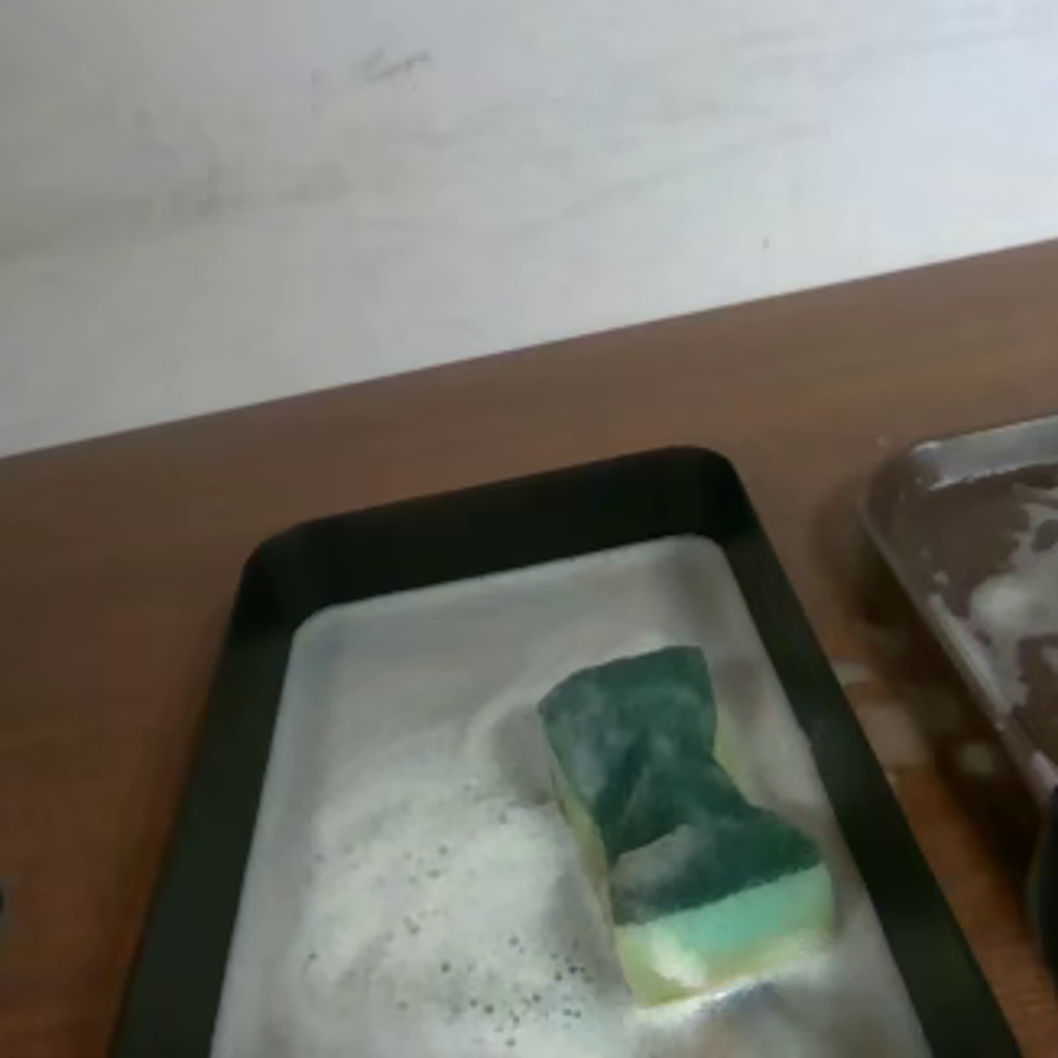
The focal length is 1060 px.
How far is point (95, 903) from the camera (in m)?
0.324
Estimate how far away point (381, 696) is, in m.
0.375
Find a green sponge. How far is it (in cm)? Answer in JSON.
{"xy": [709, 877], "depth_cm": 24.7}
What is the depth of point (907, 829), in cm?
25.2
